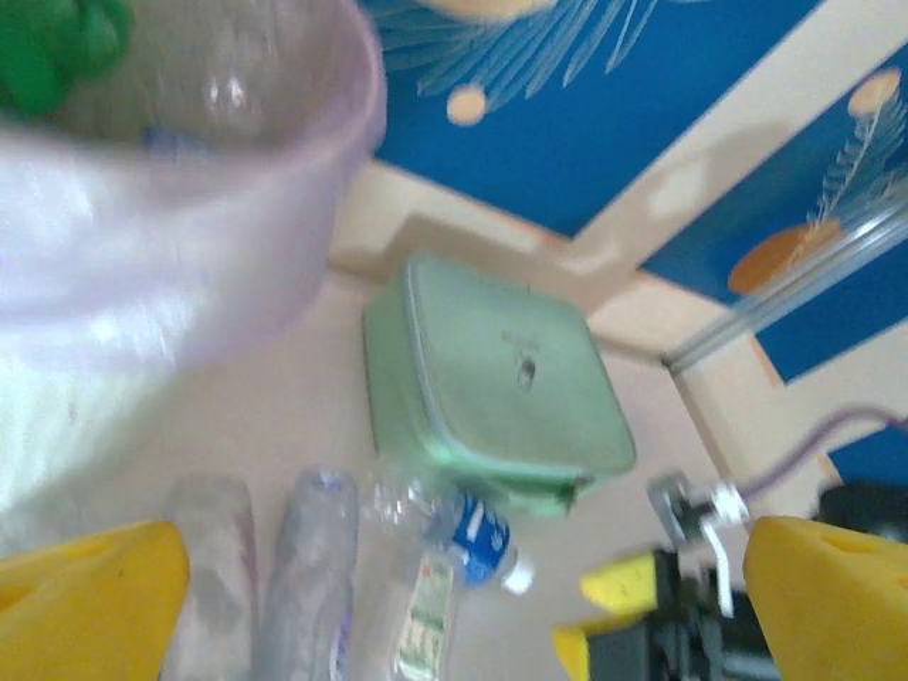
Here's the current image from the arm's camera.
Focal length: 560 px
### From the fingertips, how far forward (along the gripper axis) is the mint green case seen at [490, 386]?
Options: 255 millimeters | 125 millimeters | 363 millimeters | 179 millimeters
363 millimeters

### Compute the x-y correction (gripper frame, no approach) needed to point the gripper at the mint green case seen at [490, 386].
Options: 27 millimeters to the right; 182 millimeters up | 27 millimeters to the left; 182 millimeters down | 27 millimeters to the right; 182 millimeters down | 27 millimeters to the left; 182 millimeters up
27 millimeters to the right; 182 millimeters down

